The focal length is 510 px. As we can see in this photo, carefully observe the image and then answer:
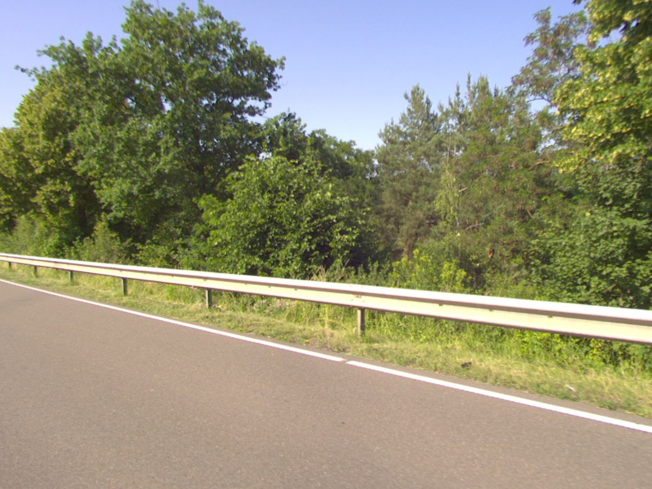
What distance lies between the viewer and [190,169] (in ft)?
56.7

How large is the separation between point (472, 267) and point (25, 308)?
1851cm

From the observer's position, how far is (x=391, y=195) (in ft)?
97.3

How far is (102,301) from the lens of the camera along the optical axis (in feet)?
40.2

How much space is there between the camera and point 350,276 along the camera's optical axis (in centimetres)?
1251

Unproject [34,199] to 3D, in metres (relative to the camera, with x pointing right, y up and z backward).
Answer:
(-13.25, 2.00, -24.25)

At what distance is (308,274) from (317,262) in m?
0.36

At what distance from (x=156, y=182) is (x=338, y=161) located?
20.9ft

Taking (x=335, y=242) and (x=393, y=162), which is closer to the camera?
(x=335, y=242)

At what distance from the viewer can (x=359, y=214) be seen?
1404 cm

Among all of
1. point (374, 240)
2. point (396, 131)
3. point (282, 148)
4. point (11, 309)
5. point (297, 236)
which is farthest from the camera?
point (396, 131)

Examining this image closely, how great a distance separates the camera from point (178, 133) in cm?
1780

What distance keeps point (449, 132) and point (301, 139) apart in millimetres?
12916

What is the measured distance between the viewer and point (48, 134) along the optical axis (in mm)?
23460

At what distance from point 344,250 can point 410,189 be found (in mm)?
17539

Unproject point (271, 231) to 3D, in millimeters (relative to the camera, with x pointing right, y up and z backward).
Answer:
(-1387, 338, -13338)

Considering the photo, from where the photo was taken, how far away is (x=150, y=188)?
17.6 m

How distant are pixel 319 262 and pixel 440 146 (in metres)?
17.9

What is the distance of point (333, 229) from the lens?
13994 mm

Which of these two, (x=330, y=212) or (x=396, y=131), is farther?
(x=396, y=131)

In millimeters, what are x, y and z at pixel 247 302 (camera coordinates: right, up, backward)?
(-1872, -1350, -12480)

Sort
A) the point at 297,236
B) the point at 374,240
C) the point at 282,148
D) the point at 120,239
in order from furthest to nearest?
the point at 120,239, the point at 282,148, the point at 374,240, the point at 297,236

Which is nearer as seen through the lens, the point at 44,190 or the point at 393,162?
the point at 44,190
